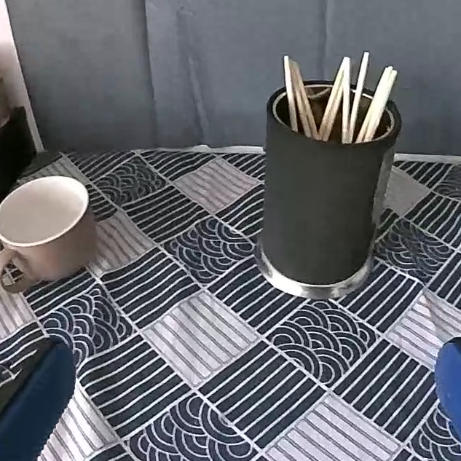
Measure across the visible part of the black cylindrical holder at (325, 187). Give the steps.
Real size: about 9.8 cm
Edge pixels: (265, 189), (382, 203)
Apparent size = sqrt((382 - 265)^2 + (203 - 189)^2) = 118 px
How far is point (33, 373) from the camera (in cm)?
8.8
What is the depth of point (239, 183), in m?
0.53
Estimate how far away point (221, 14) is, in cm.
45.9
